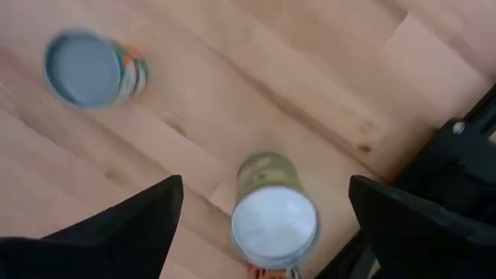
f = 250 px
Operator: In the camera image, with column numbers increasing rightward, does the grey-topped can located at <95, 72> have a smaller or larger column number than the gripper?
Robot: Smaller.
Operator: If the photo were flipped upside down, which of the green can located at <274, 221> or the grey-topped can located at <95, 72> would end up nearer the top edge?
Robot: The green can.
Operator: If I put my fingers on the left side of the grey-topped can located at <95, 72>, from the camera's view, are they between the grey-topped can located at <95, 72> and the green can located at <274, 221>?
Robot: No.
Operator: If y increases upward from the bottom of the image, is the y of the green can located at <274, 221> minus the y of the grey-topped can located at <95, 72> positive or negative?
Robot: Negative.
